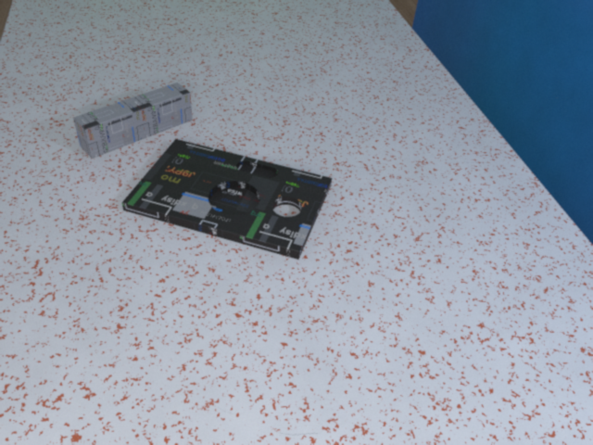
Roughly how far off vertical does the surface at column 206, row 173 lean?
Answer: Approx. 90 degrees.
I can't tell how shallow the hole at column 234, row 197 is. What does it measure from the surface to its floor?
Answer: Approx. 0.8 cm.
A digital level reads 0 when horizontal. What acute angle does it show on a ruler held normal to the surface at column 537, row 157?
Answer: Approx. 0 degrees.
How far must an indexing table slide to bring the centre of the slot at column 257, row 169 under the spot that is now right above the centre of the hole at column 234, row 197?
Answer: Approx. 4.6 cm.
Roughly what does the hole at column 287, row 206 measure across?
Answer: Approx. 2.7 cm.
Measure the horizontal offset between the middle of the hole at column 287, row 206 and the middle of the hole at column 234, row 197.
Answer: Approx. 4.8 cm.
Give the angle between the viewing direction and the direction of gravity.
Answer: Approx. 46 degrees.
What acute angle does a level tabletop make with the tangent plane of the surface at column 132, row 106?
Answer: Approx. 1 degree.
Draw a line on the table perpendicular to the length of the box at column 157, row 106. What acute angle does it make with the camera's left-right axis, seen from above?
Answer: Approx. 45 degrees.
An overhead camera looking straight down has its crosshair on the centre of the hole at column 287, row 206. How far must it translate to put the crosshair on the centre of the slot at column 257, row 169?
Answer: Approx. 5.9 cm.
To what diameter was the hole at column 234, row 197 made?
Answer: Approx. 4.6 cm.
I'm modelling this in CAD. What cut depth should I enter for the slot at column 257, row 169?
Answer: Approx. 0.5 cm.
